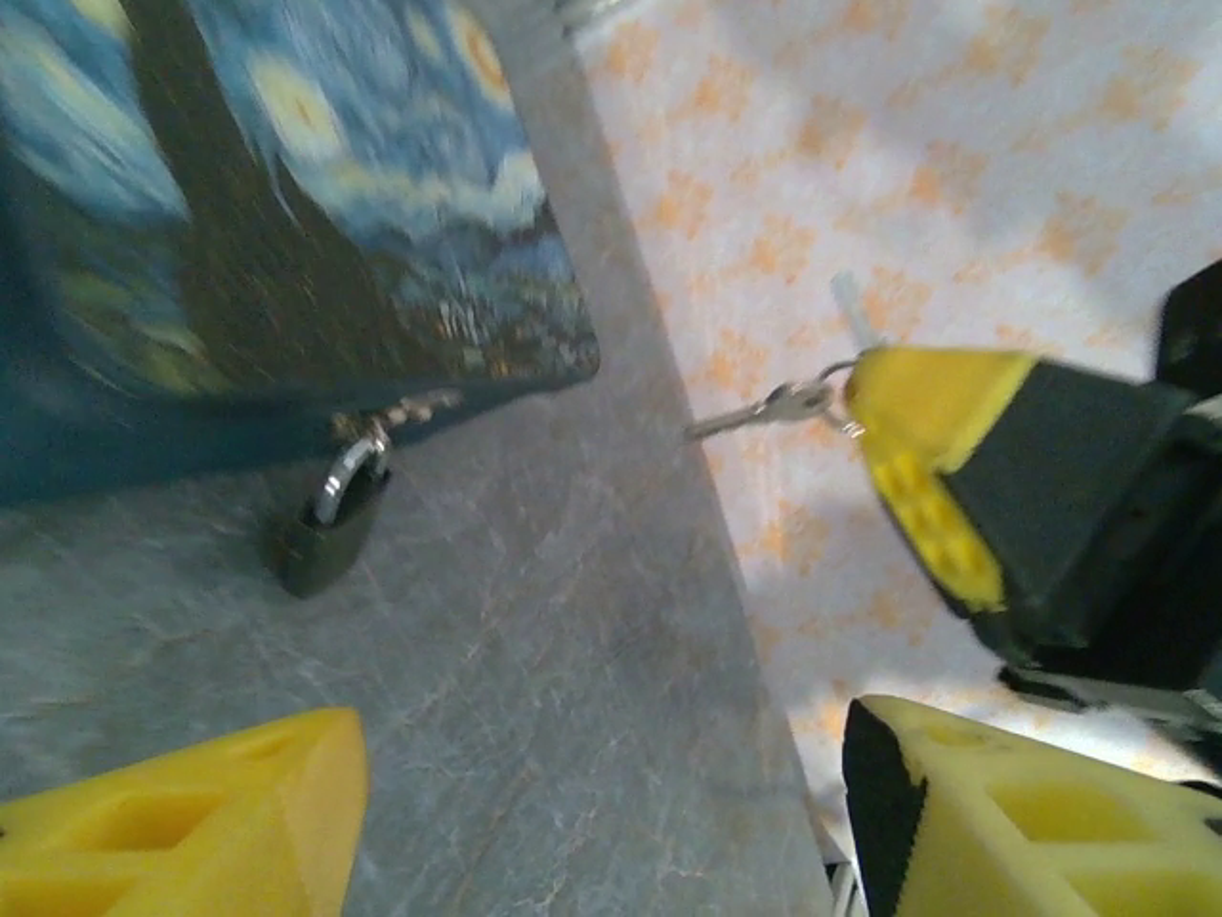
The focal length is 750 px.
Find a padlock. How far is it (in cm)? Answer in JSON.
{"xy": [316, 545], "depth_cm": 19.1}
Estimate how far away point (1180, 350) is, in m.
0.205
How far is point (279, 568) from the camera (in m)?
0.204
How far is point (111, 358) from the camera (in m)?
0.102
